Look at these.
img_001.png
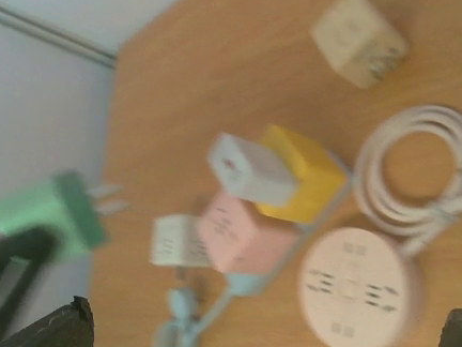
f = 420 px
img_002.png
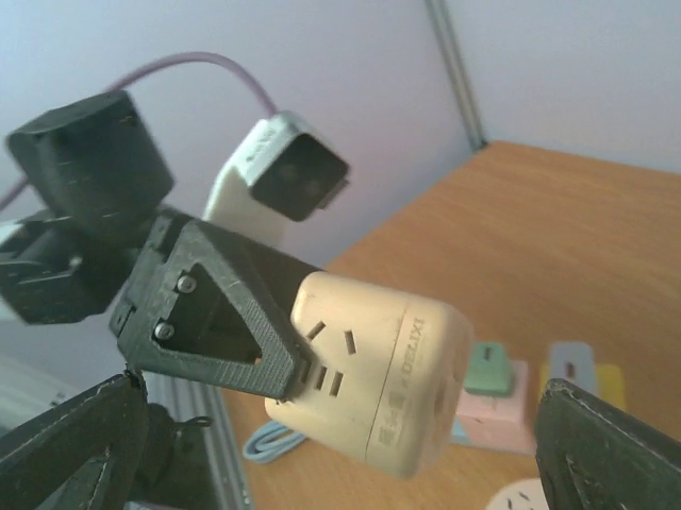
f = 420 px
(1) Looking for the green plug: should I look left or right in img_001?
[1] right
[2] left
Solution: [2] left
